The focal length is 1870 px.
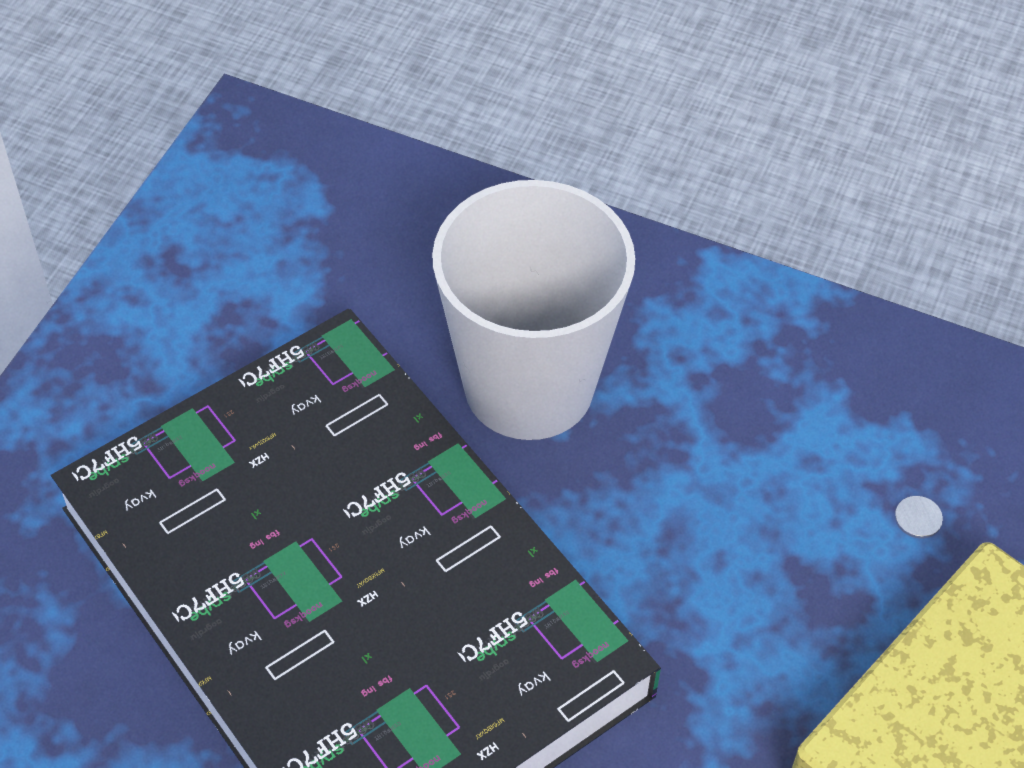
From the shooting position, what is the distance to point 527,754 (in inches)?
24.83

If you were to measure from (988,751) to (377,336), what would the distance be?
11.48 inches

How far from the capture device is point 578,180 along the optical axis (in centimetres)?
166.3

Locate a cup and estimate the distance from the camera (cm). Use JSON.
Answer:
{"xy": [532, 284], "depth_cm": 73.7}

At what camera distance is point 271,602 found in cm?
66.3

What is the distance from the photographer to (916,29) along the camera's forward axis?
70.01 inches

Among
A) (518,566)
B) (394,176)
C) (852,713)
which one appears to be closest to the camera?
(852,713)

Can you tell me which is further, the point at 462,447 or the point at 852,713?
the point at 462,447

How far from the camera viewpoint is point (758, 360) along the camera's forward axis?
757 mm

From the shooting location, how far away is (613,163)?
65.95 inches

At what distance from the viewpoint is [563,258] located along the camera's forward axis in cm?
72.3

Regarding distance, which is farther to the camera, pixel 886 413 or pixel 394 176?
pixel 394 176

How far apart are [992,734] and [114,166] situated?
120.2 cm

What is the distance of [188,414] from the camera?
0.708 m

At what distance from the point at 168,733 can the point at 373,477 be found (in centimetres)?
11.8

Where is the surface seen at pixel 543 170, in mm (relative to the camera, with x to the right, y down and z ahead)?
(28, -190, 1669)

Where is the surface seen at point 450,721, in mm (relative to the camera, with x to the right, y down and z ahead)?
(-21, 115, 637)

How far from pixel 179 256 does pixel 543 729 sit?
27.1 cm
